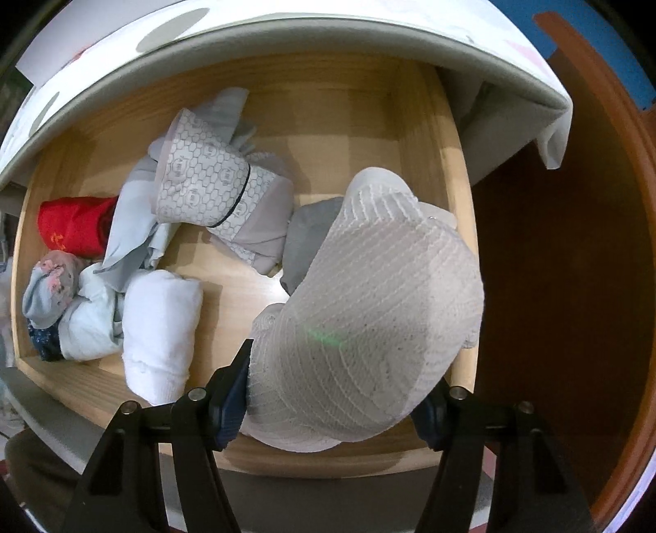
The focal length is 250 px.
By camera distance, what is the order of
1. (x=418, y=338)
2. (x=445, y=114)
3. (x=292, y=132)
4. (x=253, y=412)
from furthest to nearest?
(x=292, y=132), (x=445, y=114), (x=253, y=412), (x=418, y=338)

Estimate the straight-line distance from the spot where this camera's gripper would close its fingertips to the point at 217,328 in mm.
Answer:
98

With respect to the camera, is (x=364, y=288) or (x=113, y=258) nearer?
(x=364, y=288)

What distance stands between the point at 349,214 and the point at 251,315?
0.122 meters

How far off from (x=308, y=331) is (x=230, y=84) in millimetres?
236

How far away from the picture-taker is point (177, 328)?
0.473 ft

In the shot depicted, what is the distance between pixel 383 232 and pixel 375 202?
0.015 metres

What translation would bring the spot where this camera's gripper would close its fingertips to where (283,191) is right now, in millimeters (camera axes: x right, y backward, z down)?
(-28, -27, -92)

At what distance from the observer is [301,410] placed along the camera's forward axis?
7.9 cm

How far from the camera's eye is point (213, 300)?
180 mm

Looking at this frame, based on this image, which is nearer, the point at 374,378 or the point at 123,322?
the point at 374,378

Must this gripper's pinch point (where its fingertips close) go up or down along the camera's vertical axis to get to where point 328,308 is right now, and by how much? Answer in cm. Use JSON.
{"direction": "up", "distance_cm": 2.7}

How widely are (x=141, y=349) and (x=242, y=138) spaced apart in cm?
17.3

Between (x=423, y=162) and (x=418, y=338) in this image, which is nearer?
(x=418, y=338)

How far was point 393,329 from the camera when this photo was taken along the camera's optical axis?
0.068 metres

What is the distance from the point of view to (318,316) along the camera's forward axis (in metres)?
0.078

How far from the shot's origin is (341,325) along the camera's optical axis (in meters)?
0.074

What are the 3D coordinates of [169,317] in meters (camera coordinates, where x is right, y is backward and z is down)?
(-0.102, -0.141, 0.027)

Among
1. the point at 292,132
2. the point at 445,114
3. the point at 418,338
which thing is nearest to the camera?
the point at 418,338

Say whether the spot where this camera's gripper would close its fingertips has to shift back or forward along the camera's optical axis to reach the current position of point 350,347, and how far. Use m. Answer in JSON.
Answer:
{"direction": "back", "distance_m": 0.057}

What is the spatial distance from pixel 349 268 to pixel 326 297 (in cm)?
1.2

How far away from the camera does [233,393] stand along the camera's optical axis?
0.085 metres

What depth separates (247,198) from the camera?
0.141 m

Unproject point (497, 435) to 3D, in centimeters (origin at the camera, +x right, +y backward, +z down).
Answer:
(6.4, -6.2, 5.9)

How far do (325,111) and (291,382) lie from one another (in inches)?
8.56

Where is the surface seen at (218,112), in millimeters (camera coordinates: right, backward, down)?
(-78, -143, -120)

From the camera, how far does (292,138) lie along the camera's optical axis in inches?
7.49
